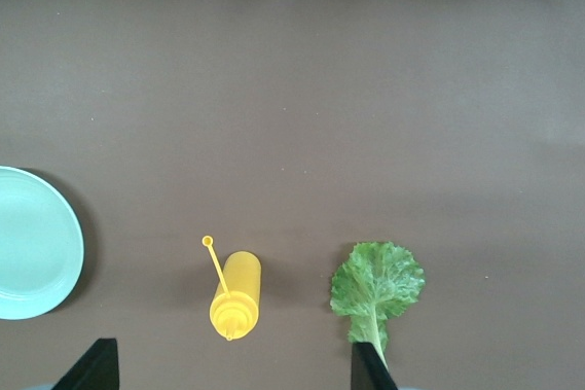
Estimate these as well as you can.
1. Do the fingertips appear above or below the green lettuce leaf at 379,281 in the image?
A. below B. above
A
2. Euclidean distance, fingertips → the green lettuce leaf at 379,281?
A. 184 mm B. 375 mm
B
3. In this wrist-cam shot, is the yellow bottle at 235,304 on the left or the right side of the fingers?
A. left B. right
A
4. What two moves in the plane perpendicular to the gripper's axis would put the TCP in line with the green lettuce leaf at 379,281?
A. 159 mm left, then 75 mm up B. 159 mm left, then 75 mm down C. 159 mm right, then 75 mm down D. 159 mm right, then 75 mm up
C
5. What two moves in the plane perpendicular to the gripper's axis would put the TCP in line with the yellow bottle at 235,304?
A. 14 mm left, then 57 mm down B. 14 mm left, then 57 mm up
A
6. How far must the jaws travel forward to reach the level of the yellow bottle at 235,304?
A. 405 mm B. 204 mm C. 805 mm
B
